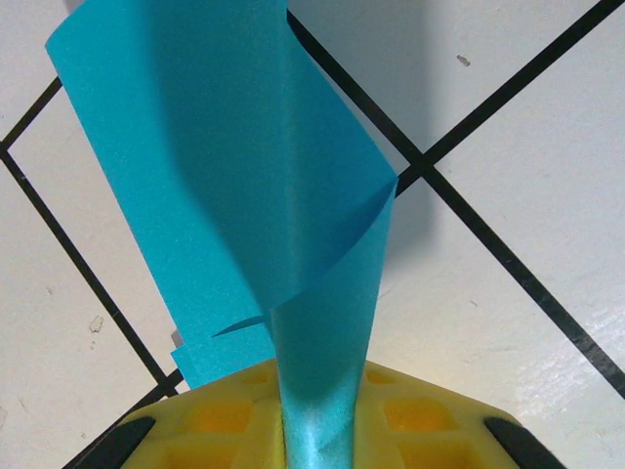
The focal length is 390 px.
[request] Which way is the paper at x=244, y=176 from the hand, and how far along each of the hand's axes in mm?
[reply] 20 millimetres to the left, 40 millimetres up and 34 millimetres forward.
